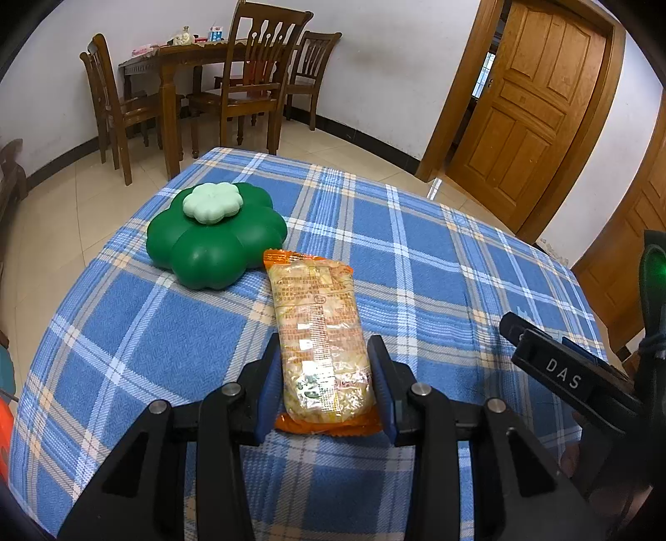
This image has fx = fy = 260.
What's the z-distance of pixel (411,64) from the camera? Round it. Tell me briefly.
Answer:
Depth: 4 feet.
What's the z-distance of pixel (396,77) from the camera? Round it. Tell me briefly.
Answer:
Depth: 4 feet.
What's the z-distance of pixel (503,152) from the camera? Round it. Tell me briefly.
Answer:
Depth: 5 feet.
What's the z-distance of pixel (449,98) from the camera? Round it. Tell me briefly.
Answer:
Depth: 4 feet.
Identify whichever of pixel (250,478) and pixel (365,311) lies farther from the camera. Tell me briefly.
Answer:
Pixel (365,311) is the farther one.
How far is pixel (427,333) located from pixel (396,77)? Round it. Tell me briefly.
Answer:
Roughly 6 feet in a straight line.
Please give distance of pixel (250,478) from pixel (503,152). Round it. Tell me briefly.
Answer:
The distance is about 7 feet.
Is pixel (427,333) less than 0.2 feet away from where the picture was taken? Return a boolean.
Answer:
false
